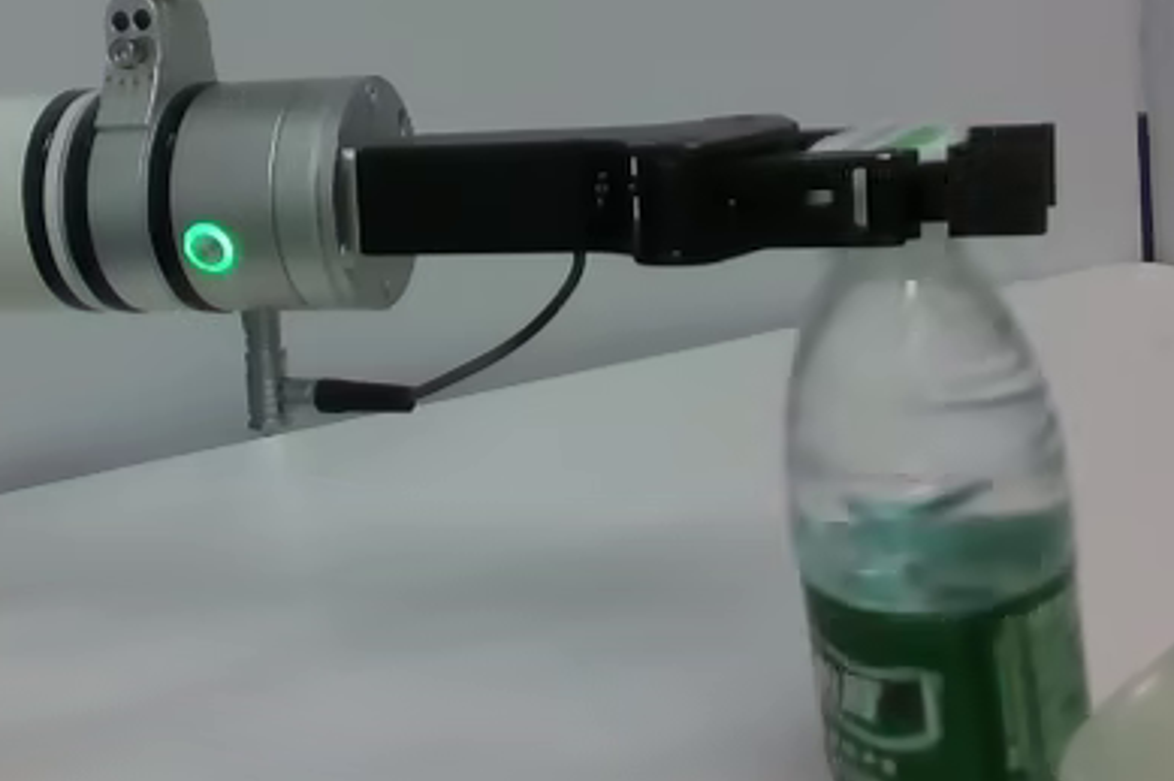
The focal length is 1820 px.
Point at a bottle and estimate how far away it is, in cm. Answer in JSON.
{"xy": [925, 441], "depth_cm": 39.5}
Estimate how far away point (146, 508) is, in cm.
72.6
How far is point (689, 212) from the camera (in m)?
0.401
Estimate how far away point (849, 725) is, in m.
0.419
